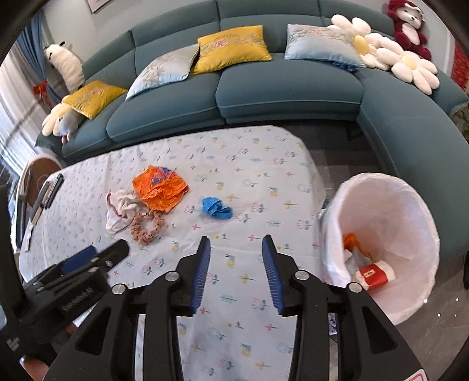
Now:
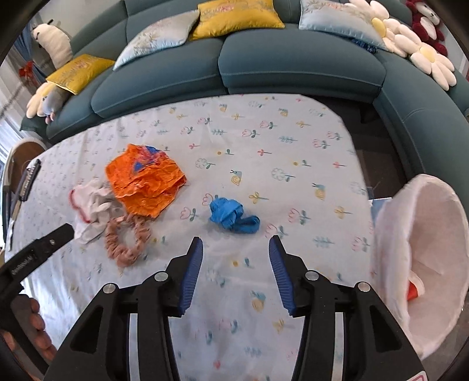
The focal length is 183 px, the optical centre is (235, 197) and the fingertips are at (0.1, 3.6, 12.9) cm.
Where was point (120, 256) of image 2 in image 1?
[143, 236]
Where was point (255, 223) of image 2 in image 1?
[229, 211]
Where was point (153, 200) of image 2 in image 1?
[167, 201]
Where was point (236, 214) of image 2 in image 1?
[217, 206]
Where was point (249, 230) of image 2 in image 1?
[226, 217]
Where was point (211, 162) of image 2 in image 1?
[205, 177]
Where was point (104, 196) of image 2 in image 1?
[132, 199]
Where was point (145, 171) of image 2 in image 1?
[162, 183]
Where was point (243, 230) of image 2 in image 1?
[223, 217]
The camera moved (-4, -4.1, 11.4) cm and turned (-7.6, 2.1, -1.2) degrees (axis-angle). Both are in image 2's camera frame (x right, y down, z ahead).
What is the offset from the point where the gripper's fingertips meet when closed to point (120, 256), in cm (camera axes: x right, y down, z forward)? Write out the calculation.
Match in image 1: (143, 236)
Lens distortion: too large to triangulate
Depth ≈ 17.6 cm
Right of the camera ≈ -13.6 cm
Down from the camera ≈ 7.0 cm
Offset = (right, down, depth) - fingertips = (-13.6, 7.0, 17.6) - (0.1, 3.6, 12.9) = (-13.7, 3.4, 4.7) cm
Between the fingers? no
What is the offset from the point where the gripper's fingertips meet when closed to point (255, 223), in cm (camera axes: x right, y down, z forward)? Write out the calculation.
Match in image 1: (229, 211)
Lens distortion: small
Without the rotation = (229, 211) rotated by (7.6, -2.1, 1.2) degrees = (222, 186)
Disparity in y = 186 - 223 = -37 px
Pixels from centre = 186 - 197 = -11 px
Depth = (focal length * move down - pixels from centre * move ahead) / disparity = (183 * (-4.1) - (-11) * 11.4) / (-37) = (-750.3 - (-125.4)) / (-37) = -624.9 / (-37) = 16.9 cm
Right of the camera = (x - centre x) * depth / focal length = (255 - 235) * 16.9 / 183 = 1.8 cm
Down from the camera = (y - centre y) * depth / focal length = (223 - 197) * 16.9 / 183 = 2.4 cm
Offset = (right, down, depth) - fingertips = (1.8, 2.4, 16.9) - (0.1, 3.6, 12.9) = (1.7, -1.2, 4.0) cm
Between the fingers? no
